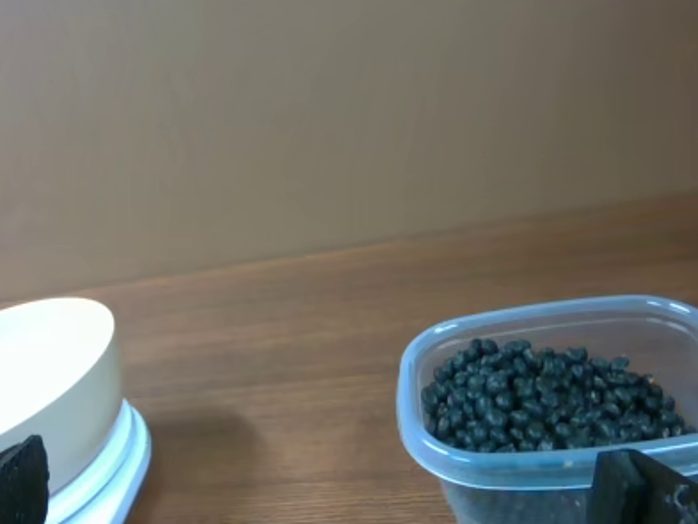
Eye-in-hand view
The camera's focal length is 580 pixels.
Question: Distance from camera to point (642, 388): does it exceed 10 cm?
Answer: Yep.

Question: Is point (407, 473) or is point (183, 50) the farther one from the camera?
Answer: Point (183, 50).

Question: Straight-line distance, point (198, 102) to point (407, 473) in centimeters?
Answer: Around 42.3 cm.

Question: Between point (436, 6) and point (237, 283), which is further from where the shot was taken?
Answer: Point (237, 283).

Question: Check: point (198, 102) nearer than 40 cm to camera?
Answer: Nope.

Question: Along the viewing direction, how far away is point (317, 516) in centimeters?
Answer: Around 31.8 cm.

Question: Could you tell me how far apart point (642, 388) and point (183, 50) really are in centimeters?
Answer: Around 49.1 cm.

